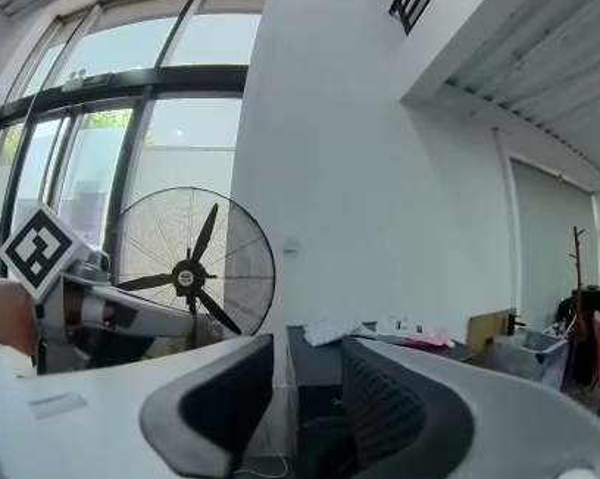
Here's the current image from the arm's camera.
**Which is farther from the spot the photo was taken from, the spot at column 102, row 234 or the spot at column 205, row 204? Use a full sentence.**
Of the pair the spot at column 102, row 234 and the spot at column 205, row 204, the one farther out is the spot at column 102, row 234.

**Tell me the distance between the camera and the spot at column 249, row 240. Roughly is fine. Use a full sentence.**
Relative to the camera, the spot at column 249, row 240 sits at a depth of 99cm.

**Note to self: check how much farther the spot at column 328, row 288 is from the camera than the spot at column 119, row 319. Roughly is fine. Use a full sentence.**
Taking the spot at column 119, row 319 as the reference, the spot at column 328, row 288 is farther away by 109cm.

**What's the distance to the spot at column 481, row 53 from the camera position? Roughly is fine. Use a full sentence.**
The camera is separated from the spot at column 481, row 53 by 100cm.

**What distance is the spot at column 119, row 171 from the camera at? Roughly is fine. Use a full sentence.**
The spot at column 119, row 171 lies at roughly 136cm from the camera.

**The spot at column 119, row 319 from the spot at column 119, row 171, distance? Roughly is fine. Use a full sentence.**
Measured in 3D, the distance from the spot at column 119, row 319 to the spot at column 119, row 171 is 180cm.

